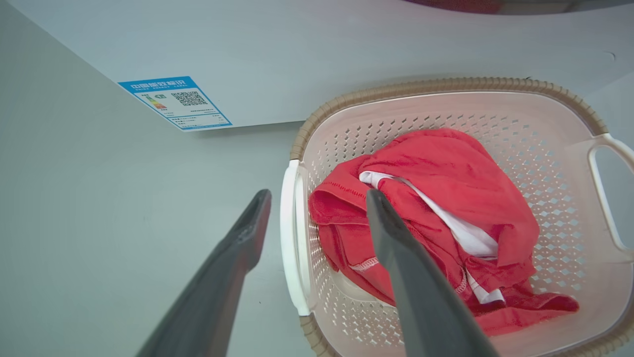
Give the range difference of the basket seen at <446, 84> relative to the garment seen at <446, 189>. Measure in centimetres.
-3.4 centimeters
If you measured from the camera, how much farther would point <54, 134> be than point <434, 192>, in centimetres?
12.1 centimeters
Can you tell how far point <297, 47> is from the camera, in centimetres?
19.3 centimeters
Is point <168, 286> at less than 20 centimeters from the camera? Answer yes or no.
No
